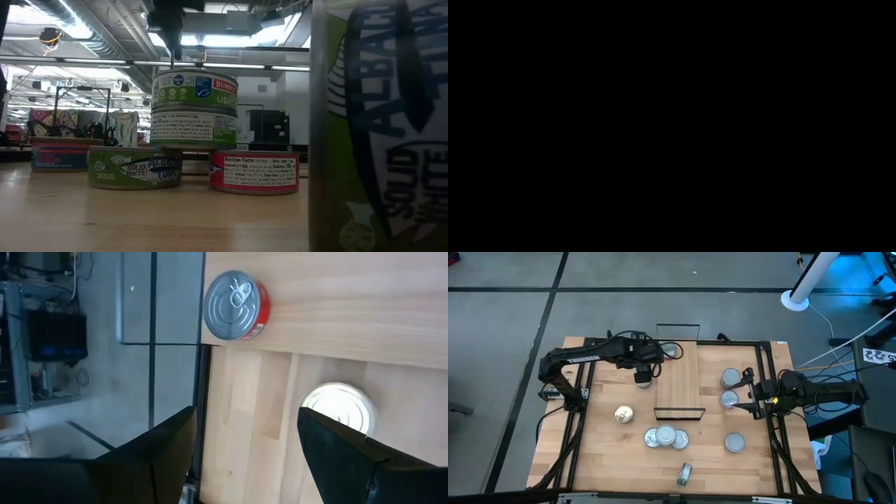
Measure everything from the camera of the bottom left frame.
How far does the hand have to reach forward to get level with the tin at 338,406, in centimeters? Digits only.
13.7

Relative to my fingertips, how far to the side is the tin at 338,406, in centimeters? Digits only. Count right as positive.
11.9

